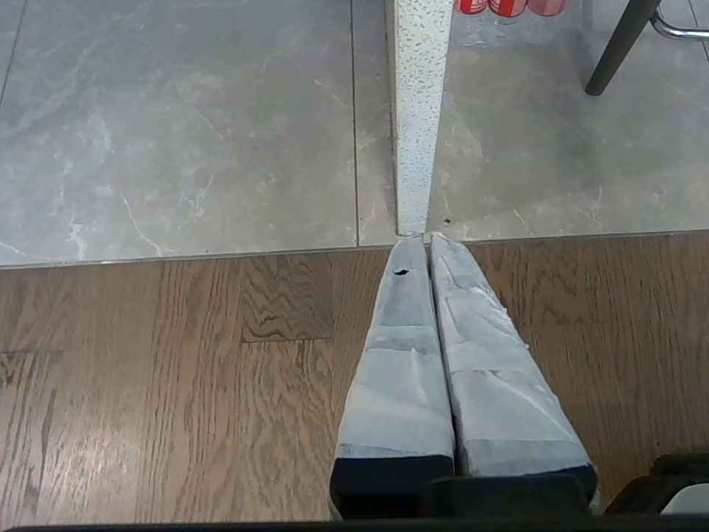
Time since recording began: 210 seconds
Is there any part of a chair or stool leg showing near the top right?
Yes, a dark leg is visible near the top right corner.
What is the depth value of point x=545, y=284?
About 27 inches.
how far between the speckled white panel @ x=419, y=111 and point x=545, y=284
About 14 inches.
Along the viewing direction, how far away is the speckled white panel @ x=419, y=111?
About 17 inches.
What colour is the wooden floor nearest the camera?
Brown
is the camera less than 10 inches away from point x=617, y=458
Write 1 for yes and 0 for no.
0
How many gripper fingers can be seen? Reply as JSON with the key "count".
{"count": 2}
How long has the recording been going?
210 seconds
